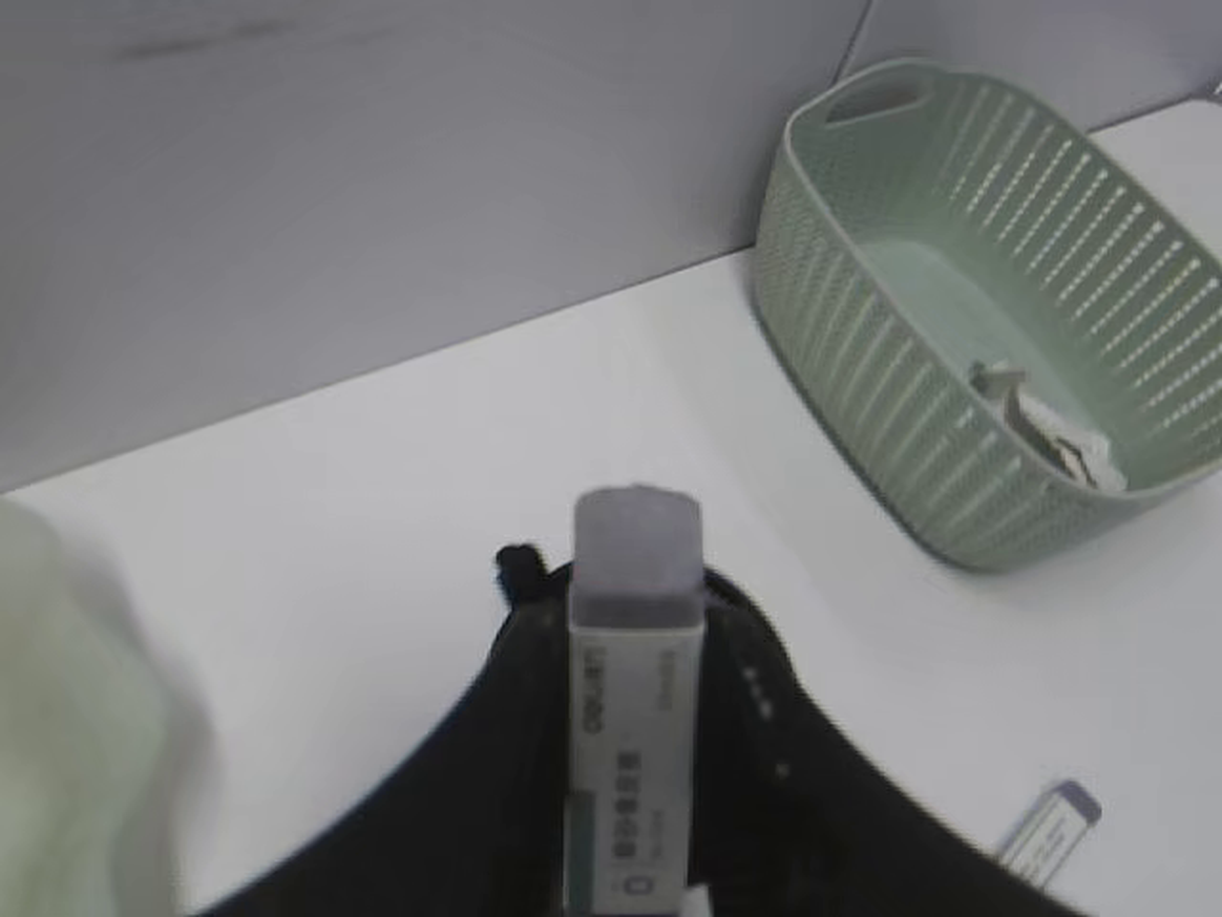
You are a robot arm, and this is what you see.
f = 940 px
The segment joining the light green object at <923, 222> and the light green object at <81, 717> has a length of 420 millimeters.
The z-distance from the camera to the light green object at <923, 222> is 484 millimeters.
